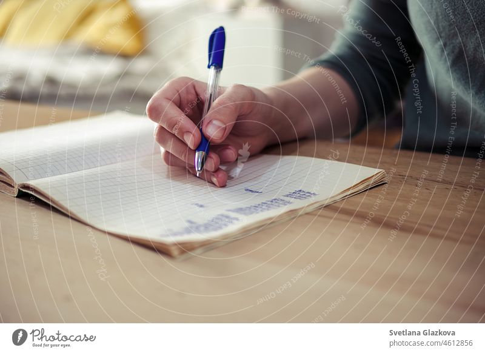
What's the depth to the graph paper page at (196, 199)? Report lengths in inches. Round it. 17 inches
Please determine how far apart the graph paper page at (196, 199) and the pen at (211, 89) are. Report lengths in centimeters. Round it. 10 centimeters
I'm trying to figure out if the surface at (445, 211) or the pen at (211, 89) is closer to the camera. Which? the surface at (445, 211)
